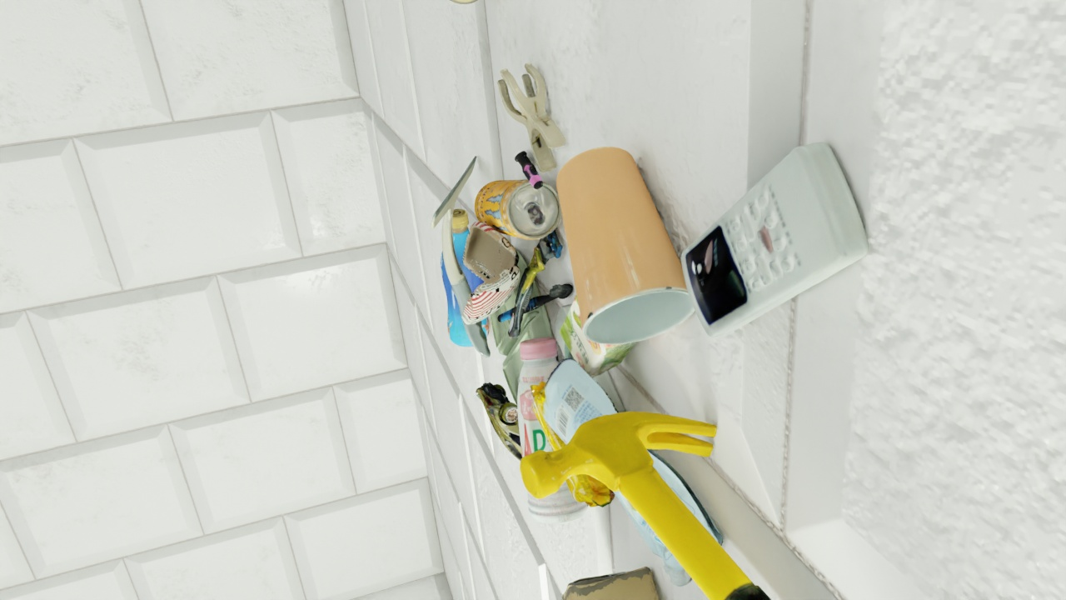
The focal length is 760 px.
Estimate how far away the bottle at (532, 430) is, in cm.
84.0
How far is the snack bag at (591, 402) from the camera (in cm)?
61.6
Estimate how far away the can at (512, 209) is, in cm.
78.8
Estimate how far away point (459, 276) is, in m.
1.117
